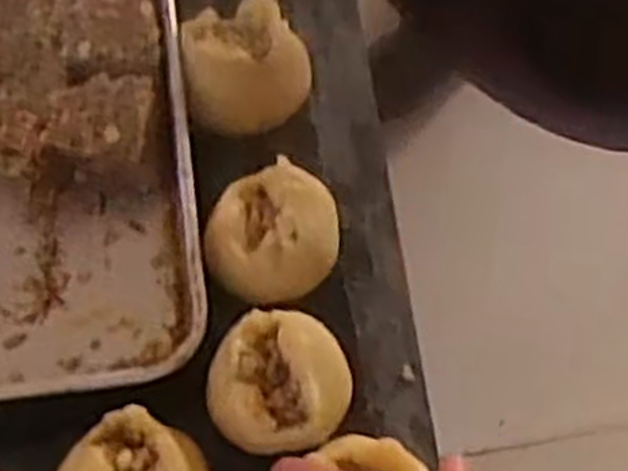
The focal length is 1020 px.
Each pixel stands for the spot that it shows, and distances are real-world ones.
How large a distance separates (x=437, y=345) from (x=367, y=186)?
0.687m

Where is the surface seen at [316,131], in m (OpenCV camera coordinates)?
(0.001, -0.064, 0.640)

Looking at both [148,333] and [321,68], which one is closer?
[148,333]

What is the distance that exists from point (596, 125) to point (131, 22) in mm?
290

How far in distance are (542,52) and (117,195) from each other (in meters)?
0.294

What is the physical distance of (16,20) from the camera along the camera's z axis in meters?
0.597

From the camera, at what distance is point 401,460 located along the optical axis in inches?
19.86

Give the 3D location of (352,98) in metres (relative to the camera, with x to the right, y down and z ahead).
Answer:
(0.025, -0.088, 0.666)

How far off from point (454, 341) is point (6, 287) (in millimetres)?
803

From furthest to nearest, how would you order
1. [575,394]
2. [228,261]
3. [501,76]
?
[575,394] > [228,261] > [501,76]

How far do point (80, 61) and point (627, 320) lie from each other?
0.941 metres

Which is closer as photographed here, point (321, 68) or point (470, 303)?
point (321, 68)

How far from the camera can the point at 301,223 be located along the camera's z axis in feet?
1.778

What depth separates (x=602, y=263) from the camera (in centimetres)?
132.9

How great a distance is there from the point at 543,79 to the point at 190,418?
295 mm

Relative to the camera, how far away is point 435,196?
129.9 centimetres

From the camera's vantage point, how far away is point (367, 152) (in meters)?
0.647

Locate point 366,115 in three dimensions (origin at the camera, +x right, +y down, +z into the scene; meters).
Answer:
(0.034, -0.077, 0.667)

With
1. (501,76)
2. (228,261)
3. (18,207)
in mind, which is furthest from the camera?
(18,207)

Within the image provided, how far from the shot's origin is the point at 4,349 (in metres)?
0.565

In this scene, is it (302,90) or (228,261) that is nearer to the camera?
(228,261)

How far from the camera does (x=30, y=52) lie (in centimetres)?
58.6

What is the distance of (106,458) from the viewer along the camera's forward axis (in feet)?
1.623
